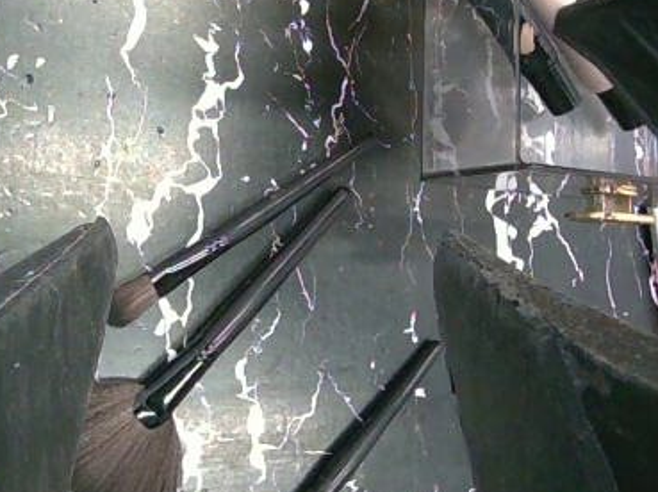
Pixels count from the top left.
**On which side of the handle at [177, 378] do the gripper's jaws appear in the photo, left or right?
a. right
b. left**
a

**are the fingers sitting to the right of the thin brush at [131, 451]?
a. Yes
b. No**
a

